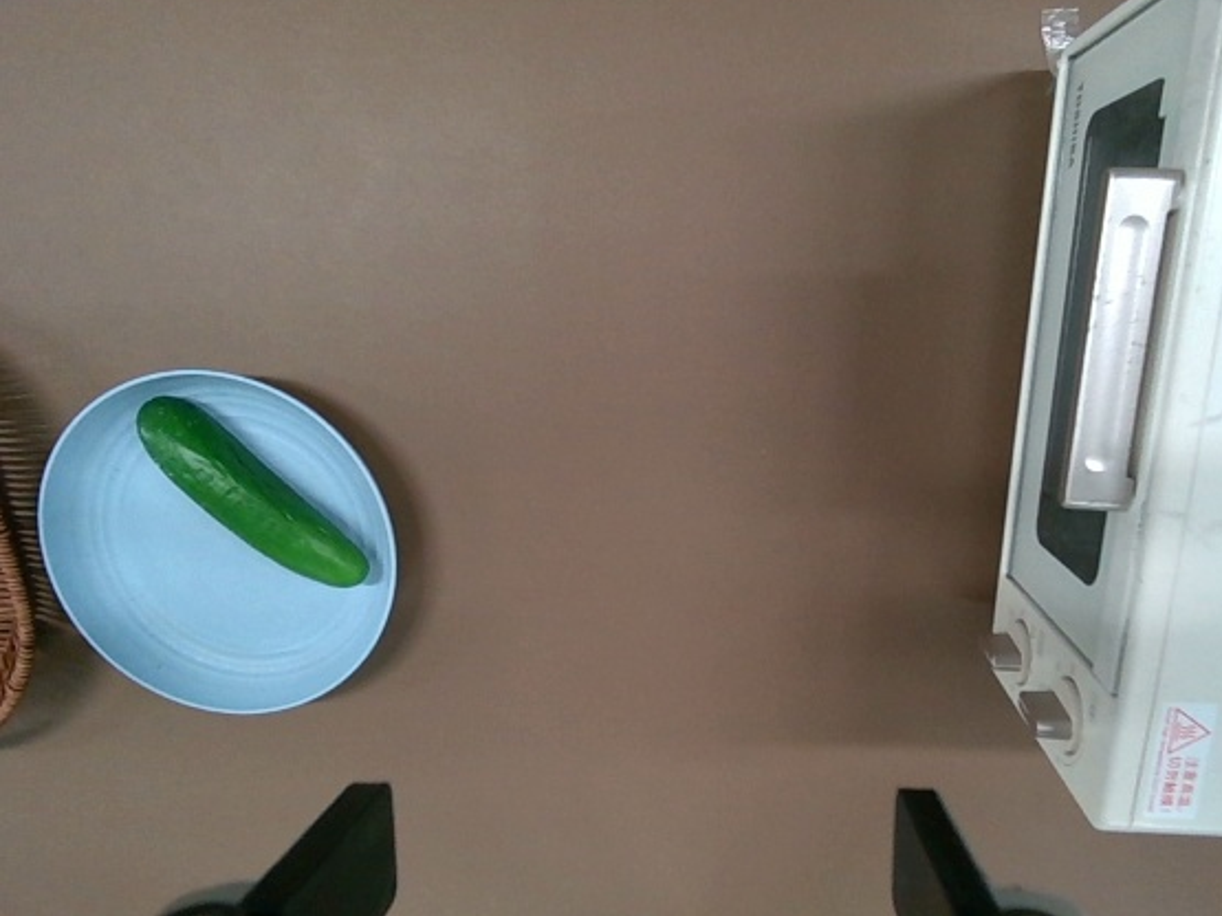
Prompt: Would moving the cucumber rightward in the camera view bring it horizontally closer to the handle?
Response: yes

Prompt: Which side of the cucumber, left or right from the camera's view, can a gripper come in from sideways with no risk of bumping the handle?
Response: left

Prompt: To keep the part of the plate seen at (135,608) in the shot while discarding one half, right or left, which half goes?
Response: right

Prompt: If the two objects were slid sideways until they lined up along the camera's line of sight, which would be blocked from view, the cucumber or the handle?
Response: the cucumber

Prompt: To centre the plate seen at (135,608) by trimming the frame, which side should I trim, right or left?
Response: right

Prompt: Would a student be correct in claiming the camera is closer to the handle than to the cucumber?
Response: yes

